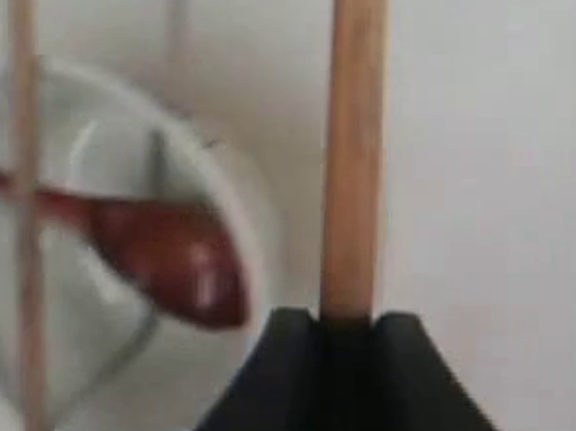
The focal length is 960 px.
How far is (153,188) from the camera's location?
0.316 m

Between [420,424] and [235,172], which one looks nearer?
[420,424]

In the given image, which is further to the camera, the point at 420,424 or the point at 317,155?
the point at 317,155

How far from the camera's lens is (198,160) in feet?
0.801

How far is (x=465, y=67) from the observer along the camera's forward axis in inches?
10.27

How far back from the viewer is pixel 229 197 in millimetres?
244

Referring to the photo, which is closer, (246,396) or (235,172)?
(246,396)

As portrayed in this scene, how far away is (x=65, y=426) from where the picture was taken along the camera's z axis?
1.045ft

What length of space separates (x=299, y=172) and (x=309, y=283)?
0.036 meters

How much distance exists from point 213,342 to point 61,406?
0.178 ft

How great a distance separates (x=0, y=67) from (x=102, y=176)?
0.060m

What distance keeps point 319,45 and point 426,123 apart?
4.0 cm

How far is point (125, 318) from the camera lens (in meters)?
0.333

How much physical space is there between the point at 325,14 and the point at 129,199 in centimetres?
8.3

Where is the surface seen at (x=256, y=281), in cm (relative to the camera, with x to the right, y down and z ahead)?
(-0.8, 1.7, 25.3)

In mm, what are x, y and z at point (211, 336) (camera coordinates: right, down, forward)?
(-24, 39, 315)

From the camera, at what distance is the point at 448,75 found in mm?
264

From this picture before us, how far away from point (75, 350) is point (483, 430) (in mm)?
257

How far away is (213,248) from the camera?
29.1 cm

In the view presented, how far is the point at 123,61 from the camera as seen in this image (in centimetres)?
31.5

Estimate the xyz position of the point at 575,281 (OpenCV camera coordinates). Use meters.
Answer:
(0.079, 0.018, 0.265)
